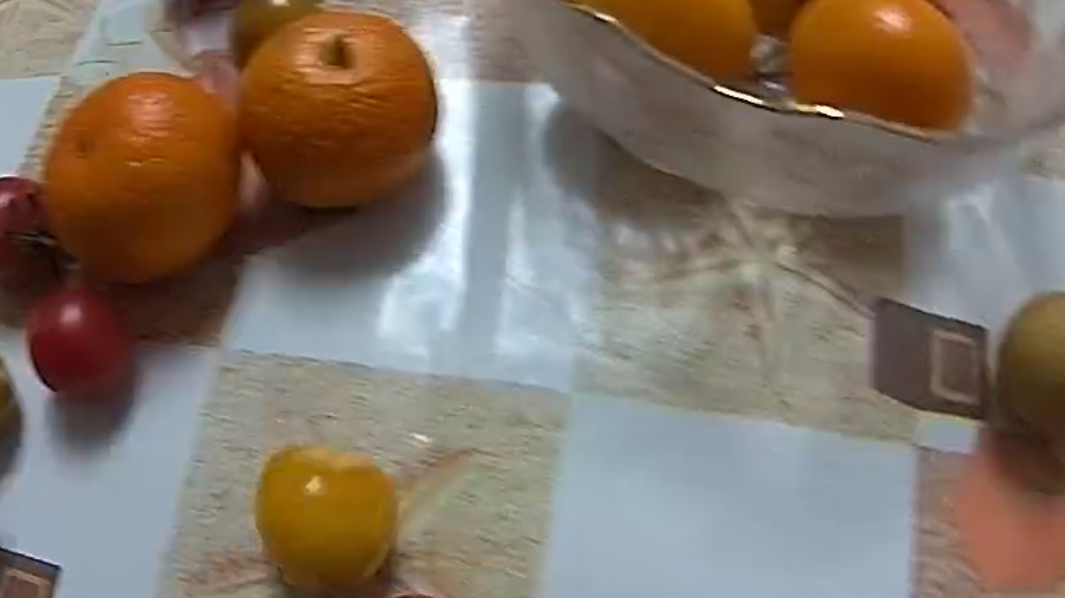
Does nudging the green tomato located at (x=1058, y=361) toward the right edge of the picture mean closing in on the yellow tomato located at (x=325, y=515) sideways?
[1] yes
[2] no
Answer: 2
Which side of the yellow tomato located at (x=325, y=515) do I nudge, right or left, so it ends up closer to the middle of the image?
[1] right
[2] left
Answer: 2
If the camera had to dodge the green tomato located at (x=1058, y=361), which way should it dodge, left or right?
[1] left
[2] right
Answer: 1
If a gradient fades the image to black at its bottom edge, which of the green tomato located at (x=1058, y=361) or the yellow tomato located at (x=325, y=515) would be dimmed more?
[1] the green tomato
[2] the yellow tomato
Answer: 2
